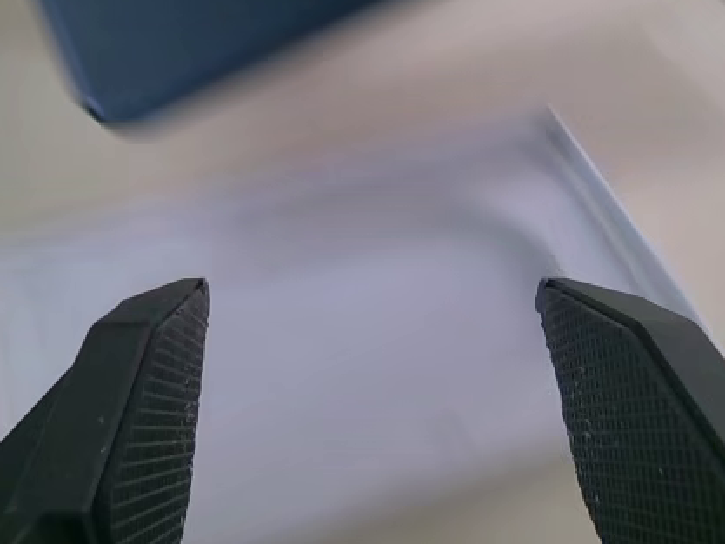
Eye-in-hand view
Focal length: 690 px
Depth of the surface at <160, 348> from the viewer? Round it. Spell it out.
Seven centimetres
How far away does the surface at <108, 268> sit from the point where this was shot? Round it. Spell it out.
Twenty centimetres
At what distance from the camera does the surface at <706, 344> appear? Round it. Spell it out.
Seven centimetres
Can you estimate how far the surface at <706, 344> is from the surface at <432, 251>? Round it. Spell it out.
Thirteen centimetres
